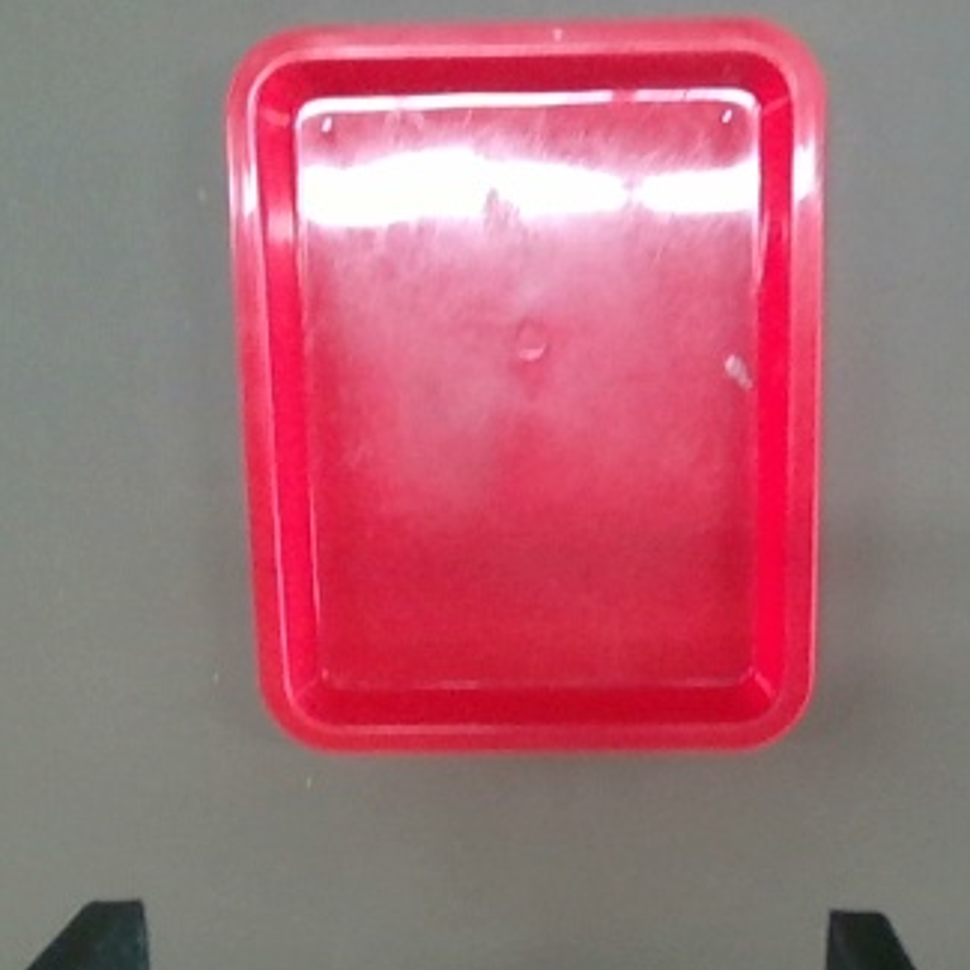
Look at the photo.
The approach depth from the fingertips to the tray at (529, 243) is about 39.9cm.
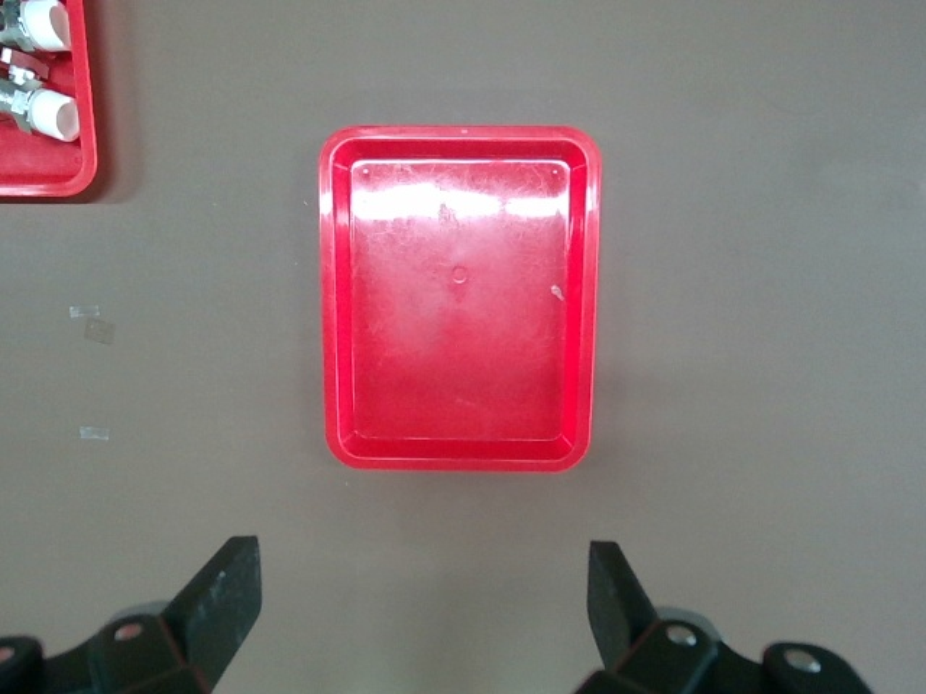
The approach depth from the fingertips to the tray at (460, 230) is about 41.1cm.
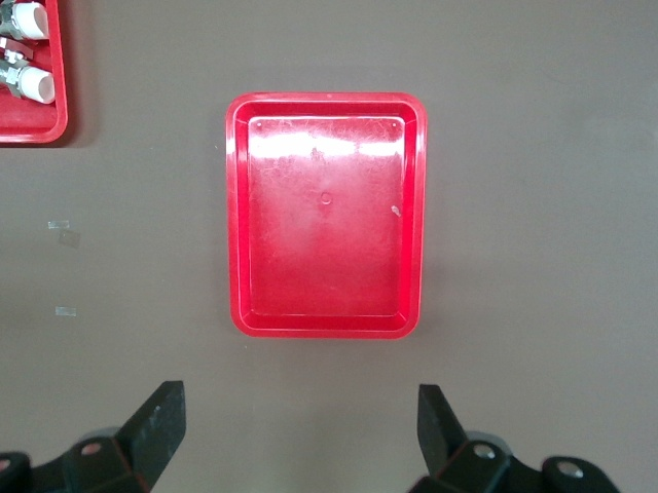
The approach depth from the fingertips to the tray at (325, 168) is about 40.8cm.
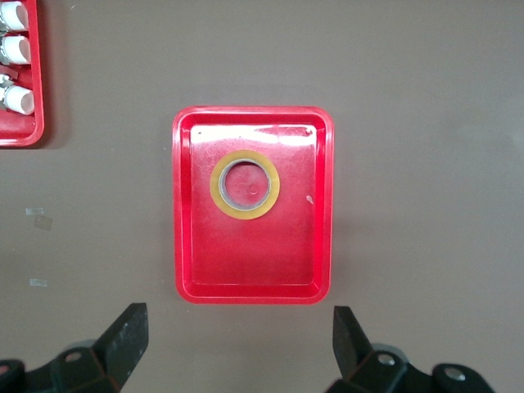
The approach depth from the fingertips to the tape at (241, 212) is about 34.9cm.
